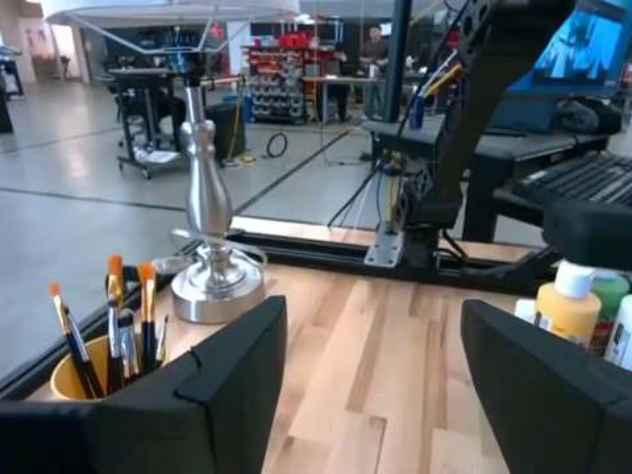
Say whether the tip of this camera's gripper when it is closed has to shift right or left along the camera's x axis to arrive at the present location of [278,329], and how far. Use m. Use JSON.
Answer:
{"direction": "left", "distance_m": 0.024}

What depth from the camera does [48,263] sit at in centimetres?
257.2

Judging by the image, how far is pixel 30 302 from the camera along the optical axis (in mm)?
2203

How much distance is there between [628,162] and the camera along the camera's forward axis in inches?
37.84

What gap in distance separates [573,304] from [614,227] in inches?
6.63

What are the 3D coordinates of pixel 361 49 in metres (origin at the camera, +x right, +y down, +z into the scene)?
(0.550, -2.254, 5.112)

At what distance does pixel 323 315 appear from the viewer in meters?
0.575

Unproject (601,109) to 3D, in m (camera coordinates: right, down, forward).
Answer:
(0.722, -0.322, 1.040)

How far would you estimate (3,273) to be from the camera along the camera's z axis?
2477mm

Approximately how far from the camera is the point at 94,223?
3.130m

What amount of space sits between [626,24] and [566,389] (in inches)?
54.30

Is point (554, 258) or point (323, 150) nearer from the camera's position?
point (554, 258)

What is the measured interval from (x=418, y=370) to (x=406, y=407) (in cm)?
6.0

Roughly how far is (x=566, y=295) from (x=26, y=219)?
369.6 cm

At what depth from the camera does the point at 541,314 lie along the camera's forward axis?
358mm

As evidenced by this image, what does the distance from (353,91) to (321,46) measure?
2.299 ft

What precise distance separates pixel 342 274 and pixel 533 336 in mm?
602

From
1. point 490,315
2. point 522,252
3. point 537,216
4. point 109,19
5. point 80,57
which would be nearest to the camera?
point 490,315

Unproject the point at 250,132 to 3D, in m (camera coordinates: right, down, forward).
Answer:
(-0.856, -1.384, 5.707)

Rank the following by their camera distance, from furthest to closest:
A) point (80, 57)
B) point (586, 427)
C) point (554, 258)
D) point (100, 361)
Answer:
point (80, 57) → point (554, 258) → point (100, 361) → point (586, 427)

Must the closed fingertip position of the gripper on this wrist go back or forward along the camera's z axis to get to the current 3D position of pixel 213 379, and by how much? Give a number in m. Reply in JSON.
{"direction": "back", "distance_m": 0.043}

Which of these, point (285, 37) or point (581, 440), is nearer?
point (581, 440)

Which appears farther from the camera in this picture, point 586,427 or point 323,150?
point 323,150

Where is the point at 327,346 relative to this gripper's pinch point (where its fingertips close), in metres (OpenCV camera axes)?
(-0.002, 0.112, 0.404)

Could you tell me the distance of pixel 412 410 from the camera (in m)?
0.420

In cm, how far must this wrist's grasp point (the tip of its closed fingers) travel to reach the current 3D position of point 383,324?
46.1

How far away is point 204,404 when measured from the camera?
5.9 cm
